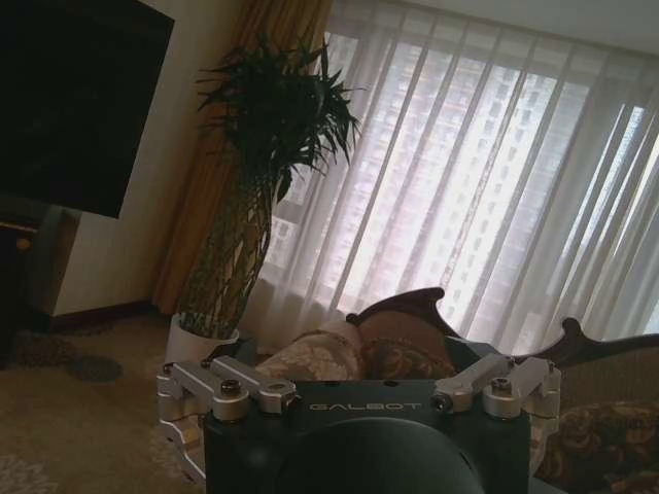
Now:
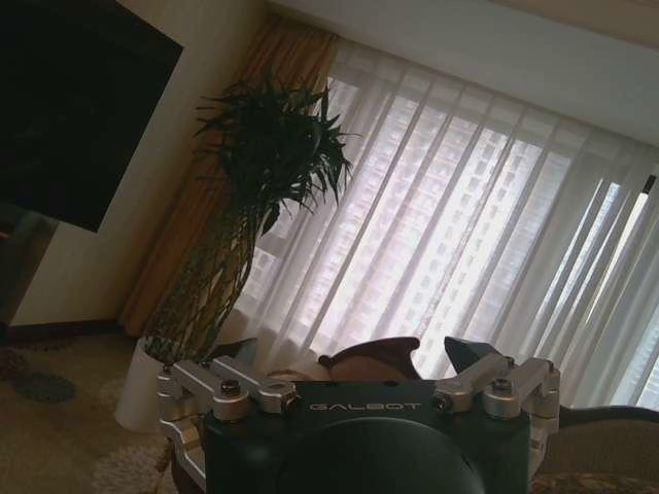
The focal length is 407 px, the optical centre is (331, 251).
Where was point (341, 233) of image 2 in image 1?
[356, 193]
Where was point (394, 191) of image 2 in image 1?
[406, 145]
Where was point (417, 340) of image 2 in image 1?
[442, 290]
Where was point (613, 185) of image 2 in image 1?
[636, 109]
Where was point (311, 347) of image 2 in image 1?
[338, 307]
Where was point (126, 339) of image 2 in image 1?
[161, 317]
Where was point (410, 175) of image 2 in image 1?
[420, 126]
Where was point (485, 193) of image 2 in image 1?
[499, 136]
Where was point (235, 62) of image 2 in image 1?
[228, 29]
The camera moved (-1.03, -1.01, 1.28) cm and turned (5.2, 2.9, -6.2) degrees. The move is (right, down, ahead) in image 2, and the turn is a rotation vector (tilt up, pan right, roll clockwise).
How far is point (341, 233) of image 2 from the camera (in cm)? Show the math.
Same point in image 1: (356, 193)
Lens distortion: small
Corrected for the turn = (356, 193) rotated by (-5.2, -2.9, 6.2) degrees = (339, 232)
Disparity in x = 339 - 341 = -2 px, too small to triangulate
Depth by eye: about 251.1 cm
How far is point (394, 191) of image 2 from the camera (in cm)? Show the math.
Same point in image 1: (406, 145)
Lens distortion: small
Corrected for the turn = (406, 145) rotated by (-5.2, -2.9, 6.2) degrees = (392, 192)
Disparity in x = 392 - 394 = -2 px, too small to triangulate
Depth by eye: about 246.7 cm
